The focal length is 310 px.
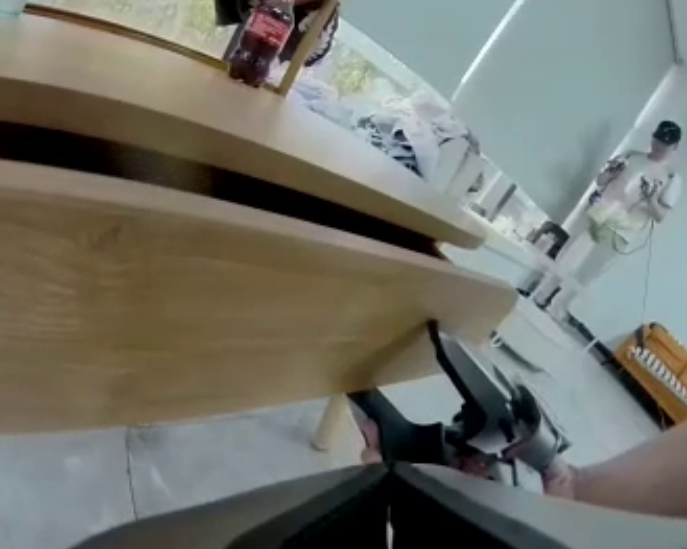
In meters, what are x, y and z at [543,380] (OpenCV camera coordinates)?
(0.967, 0.506, 1.280)

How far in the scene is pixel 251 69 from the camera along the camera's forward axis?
0.430 meters

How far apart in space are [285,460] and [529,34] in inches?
73.03

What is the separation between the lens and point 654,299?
226.8 cm

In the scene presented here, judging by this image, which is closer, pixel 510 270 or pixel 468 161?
pixel 468 161

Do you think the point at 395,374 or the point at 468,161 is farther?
the point at 468,161

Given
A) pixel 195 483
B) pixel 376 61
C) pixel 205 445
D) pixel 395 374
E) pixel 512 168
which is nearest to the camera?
pixel 395 374

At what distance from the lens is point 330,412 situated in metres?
0.487

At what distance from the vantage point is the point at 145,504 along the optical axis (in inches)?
12.87

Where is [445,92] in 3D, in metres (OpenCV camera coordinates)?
(0.413, -0.791, 1.231)

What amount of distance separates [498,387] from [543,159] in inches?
80.36

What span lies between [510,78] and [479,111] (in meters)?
0.239

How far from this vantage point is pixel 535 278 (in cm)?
222.9

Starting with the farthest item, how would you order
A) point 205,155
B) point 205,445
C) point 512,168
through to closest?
point 512,168, point 205,445, point 205,155

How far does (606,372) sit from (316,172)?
303.4 centimetres

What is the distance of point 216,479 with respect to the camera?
40.1cm

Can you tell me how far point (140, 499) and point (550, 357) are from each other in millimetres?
1487

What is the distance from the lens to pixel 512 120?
1432 mm

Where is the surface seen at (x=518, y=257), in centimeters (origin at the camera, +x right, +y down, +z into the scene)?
(116.7, -13.5, 192.2)

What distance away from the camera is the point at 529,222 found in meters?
2.111

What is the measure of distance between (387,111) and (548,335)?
117.3cm

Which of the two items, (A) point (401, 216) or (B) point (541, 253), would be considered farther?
(B) point (541, 253)

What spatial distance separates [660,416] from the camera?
175.3 cm
